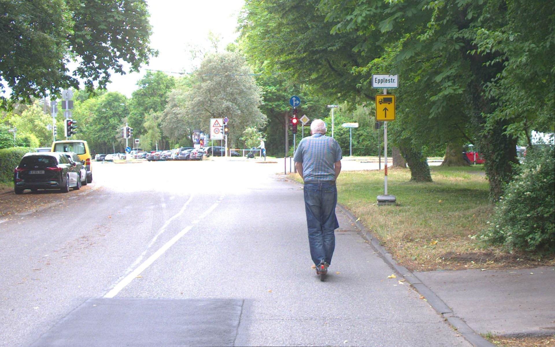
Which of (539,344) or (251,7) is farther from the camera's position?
(251,7)

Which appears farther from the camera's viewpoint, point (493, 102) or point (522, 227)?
point (493, 102)

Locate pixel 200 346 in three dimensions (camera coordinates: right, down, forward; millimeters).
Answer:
(-590, 1374, 7769)

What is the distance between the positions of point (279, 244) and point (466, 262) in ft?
13.6

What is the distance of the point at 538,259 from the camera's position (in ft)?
39.9

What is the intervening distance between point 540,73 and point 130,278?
5.89 metres

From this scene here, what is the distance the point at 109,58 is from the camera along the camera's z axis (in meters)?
32.6

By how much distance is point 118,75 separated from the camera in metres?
36.3

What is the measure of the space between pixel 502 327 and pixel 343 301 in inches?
79.6

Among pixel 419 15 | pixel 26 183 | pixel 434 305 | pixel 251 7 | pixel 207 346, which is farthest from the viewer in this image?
pixel 251 7

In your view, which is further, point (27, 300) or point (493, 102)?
point (493, 102)

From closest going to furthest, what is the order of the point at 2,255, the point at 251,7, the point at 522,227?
the point at 522,227, the point at 2,255, the point at 251,7

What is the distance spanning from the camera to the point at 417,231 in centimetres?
1595

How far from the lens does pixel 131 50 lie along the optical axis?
37346mm

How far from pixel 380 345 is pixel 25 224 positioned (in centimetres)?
1323

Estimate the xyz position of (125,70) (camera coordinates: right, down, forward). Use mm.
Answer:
(-4897, -3216, 32288)

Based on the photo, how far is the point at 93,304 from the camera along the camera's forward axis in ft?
32.1

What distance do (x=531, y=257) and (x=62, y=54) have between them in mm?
15941

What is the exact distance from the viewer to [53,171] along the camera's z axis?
33850 mm

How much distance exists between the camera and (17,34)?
27643mm

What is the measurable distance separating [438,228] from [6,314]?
863 centimetres

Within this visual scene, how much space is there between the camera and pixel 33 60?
2741 cm

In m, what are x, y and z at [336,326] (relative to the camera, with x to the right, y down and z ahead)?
(0.55, 1.38, 8.83)
